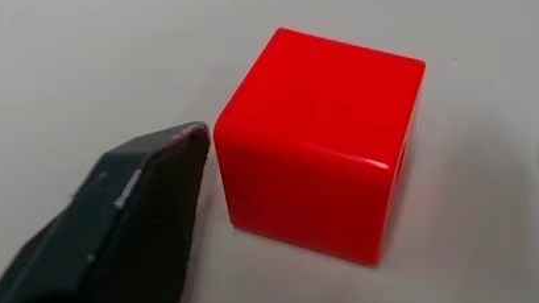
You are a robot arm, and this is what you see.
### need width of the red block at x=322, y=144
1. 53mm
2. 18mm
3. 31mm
3.

